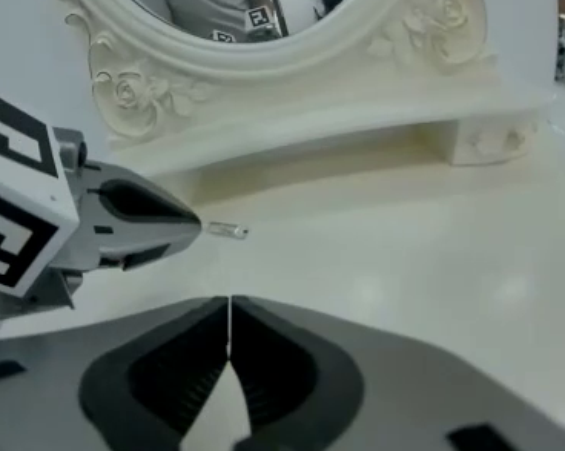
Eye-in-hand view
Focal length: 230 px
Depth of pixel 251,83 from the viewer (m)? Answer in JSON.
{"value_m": 0.294}

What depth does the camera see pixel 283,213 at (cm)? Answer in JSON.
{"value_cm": 30.0}

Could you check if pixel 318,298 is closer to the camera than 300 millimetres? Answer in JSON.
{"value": true}

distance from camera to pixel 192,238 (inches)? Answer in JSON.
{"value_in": 7.2}

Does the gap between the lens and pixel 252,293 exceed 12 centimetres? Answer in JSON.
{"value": true}

